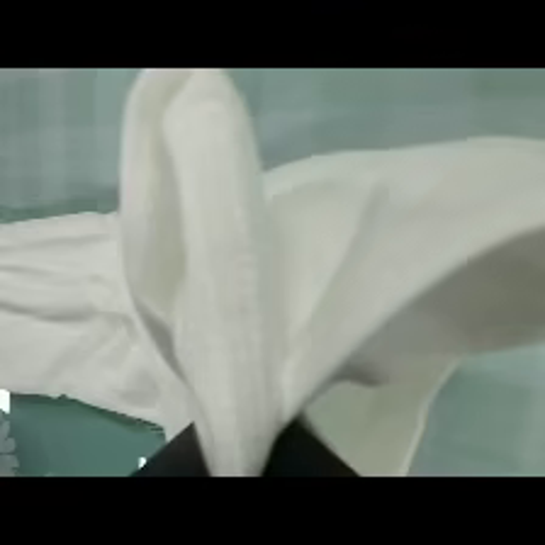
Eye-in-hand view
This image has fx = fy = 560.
### From the camera's point of view, is the spot at pixel (x=27, y=178) or the spot at pixel (x=519, y=397) farther away?
The spot at pixel (x=27, y=178).

### Along the viewing direction, how far away is the spot at pixel (x=344, y=88)? Use m.
Roughly 0.267 m from the viewpoint.

### How far is the spot at pixel (x=20, y=93) from me, looking through this camera? Use m.
That's 0.458 m.

### Give me the range from the camera to the spot at pixel (x=543, y=346). Use m.
Estimated at 0.225 m.

### Camera distance of the spot at pixel (x=285, y=132)? Use m.
That's 0.293 m.

### How far does the camera sit from the spot at pixel (x=392, y=83)? Use m.
Roughly 0.251 m from the viewpoint.

### What's the distance between the spot at pixel (x=392, y=83) and the spot at pixel (x=27, y=178)? Use m.
Roughly 0.329 m.

